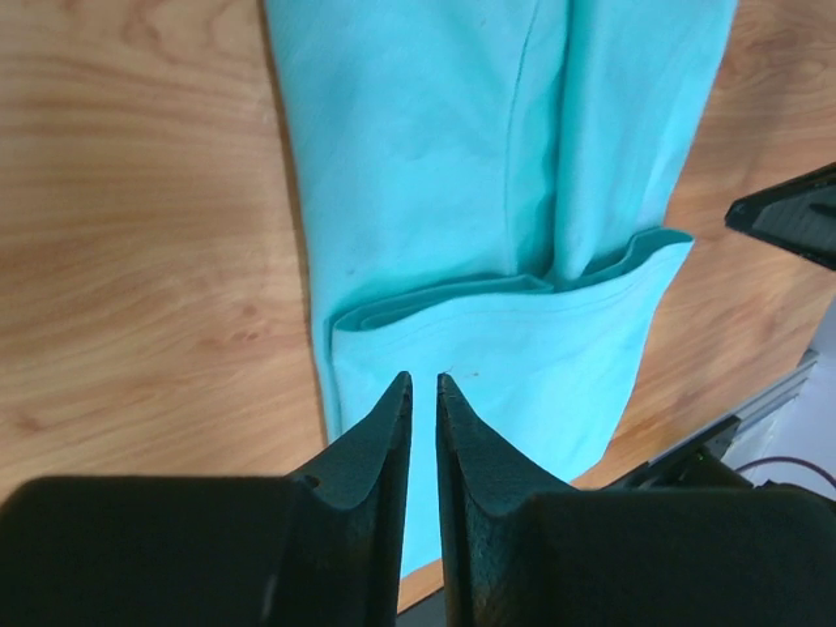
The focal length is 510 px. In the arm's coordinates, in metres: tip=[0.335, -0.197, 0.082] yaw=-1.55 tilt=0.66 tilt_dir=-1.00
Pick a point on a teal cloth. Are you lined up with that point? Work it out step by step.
Teal cloth: at (491, 146)
Spot straight below the gripper: (329, 296)
Error right in the picture ≈ 0.071 m
Error up in the picture ≈ 0.050 m
Picture right, in the arm's axes = (cos(yaw), sin(yaw)) = (cos(-1.55), sin(-1.55)) = (0.021, -1.000)
Picture up, in the arm's axes = (-sin(yaw), cos(yaw)) = (1.000, 0.021)
Move = error right × picture right + error up × picture up = 0.071 × (0.021, -1.000) + 0.050 × (1.000, 0.021) = (0.051, -0.070) m
Target = tip + move = (0.335, -0.197) + (0.051, -0.070) = (0.386, -0.267) m
Length of the move = √(0.051² + (-0.070)²) = 0.087 m
Lined up (within 0.02 m)? 0.087 ≥ 0.02, so no
